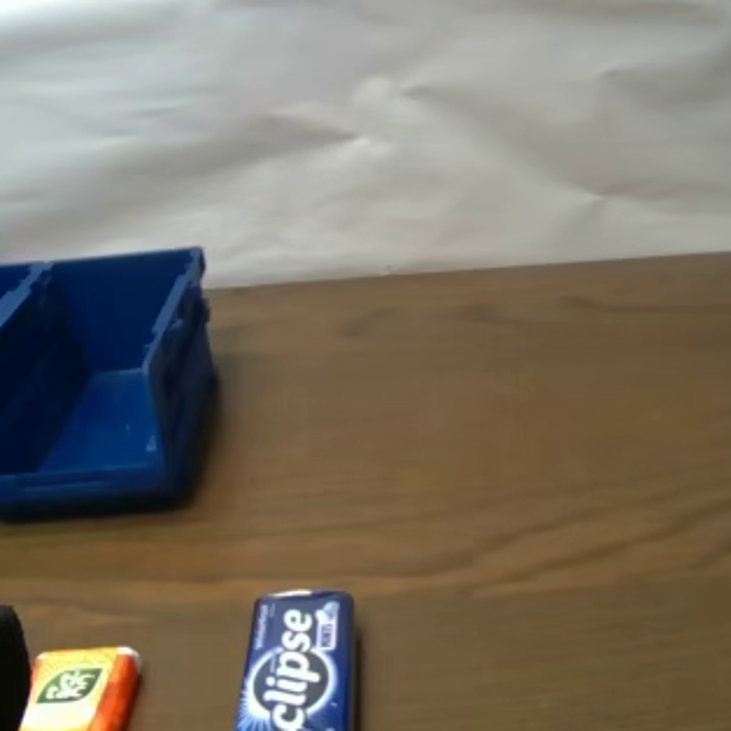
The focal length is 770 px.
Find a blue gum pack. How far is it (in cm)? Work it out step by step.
Pixel: (294, 694)
Edge pixels: (243, 689), (357, 689)
Size in pixels = 357 - 243 = 114 px
True size ≈ 3.9 cm
Distance from the camera = focal length × true size / size in pixels = 770 × 3.9 / 114 = 26.3 cm
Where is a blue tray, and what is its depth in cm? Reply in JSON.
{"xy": [98, 443], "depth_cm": 43.2}
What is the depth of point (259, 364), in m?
0.51
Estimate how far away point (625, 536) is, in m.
0.35
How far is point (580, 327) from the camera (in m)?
0.53
